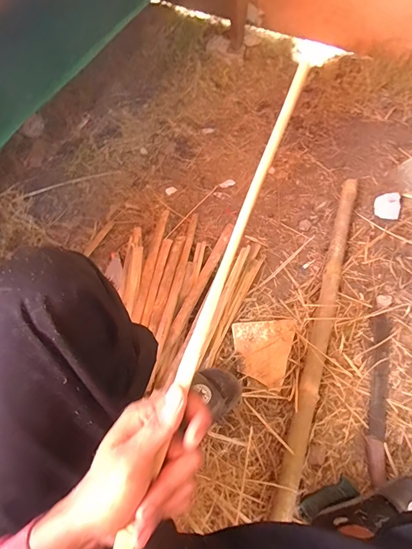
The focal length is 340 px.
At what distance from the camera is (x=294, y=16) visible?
1259 mm

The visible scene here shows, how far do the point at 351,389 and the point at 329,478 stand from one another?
0.175 m

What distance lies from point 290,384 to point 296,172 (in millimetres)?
621

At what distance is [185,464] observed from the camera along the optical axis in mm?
237

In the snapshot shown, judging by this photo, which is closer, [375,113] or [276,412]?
[276,412]

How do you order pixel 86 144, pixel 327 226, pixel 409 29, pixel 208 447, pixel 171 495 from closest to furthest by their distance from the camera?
pixel 171 495
pixel 208 447
pixel 327 226
pixel 86 144
pixel 409 29

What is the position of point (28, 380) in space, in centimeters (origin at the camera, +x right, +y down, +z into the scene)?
(-16.0, 9.5, 30.6)

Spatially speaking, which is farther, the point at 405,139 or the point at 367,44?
the point at 367,44

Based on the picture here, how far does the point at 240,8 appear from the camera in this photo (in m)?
1.218

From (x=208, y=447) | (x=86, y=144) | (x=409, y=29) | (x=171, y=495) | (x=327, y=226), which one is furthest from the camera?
(x=409, y=29)

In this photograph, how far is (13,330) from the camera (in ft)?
0.937

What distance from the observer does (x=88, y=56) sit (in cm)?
84.3

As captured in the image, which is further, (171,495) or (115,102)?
(115,102)

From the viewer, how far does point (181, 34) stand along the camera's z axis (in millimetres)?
1272

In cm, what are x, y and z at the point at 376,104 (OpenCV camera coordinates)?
(55.0, -54.9, 109.9)

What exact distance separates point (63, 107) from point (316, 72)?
0.865 metres

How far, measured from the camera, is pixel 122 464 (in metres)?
0.219

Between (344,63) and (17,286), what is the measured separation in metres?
1.334

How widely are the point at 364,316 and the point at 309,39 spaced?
3.614 feet

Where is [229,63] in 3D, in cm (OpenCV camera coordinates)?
(8.4, -76.6, 123.5)

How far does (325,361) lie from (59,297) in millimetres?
619

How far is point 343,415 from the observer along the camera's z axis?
27.49 inches

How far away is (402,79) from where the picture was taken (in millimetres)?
1109
